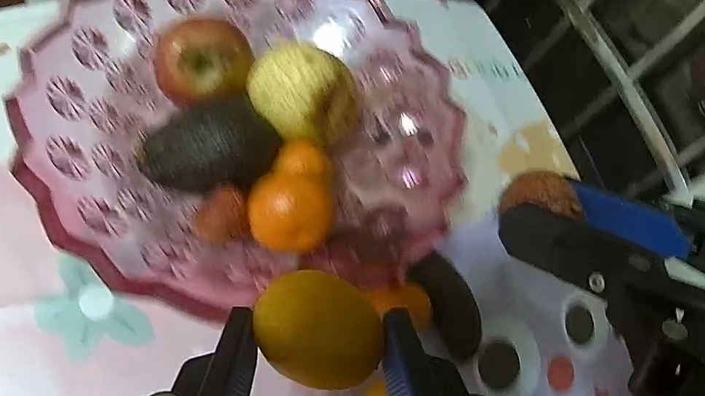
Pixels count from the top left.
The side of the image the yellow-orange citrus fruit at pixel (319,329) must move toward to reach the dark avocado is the left.
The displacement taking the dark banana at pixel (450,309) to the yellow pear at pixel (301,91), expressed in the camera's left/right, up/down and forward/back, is 9 cm left, 13 cm up and 2 cm back.
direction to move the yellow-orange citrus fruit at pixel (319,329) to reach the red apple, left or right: left
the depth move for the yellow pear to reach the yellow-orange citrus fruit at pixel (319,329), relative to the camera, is closer
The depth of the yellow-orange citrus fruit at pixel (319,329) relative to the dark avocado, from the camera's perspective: closer.
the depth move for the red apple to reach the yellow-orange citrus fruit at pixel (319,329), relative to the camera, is closer
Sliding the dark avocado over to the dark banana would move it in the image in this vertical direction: down.
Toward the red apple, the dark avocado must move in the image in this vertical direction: up.
